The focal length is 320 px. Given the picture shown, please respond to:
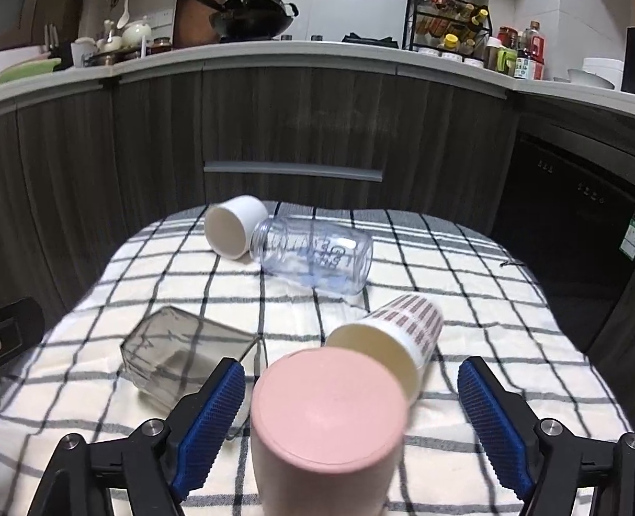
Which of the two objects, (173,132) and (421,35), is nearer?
(173,132)

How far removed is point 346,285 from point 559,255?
61.7cm

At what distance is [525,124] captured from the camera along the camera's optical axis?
76.1cm

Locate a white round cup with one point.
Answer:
(234, 225)

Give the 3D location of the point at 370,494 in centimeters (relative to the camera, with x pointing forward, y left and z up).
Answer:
(9.7, -1.8, -9.0)

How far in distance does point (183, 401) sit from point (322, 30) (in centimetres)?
158.2

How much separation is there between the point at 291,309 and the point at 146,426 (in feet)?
0.81

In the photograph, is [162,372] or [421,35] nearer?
[162,372]

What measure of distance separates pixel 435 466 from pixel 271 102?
0.98 meters

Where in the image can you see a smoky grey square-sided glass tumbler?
(179,356)

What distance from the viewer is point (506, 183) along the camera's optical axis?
2.950 feet

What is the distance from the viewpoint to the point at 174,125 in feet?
3.11

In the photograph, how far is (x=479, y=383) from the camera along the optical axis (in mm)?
89

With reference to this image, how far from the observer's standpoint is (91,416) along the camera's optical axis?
184 mm

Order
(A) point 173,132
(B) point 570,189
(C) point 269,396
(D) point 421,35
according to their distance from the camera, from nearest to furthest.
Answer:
(C) point 269,396 → (B) point 570,189 → (A) point 173,132 → (D) point 421,35

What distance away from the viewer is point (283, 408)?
0.336 feet

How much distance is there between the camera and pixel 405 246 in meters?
0.45

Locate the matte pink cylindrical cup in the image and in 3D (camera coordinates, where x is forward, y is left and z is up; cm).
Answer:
(328, 445), at (9.0, -0.2, -5.9)

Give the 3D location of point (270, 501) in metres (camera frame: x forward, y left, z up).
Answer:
(0.113, 0.024, -0.107)

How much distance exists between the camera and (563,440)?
2.13 inches
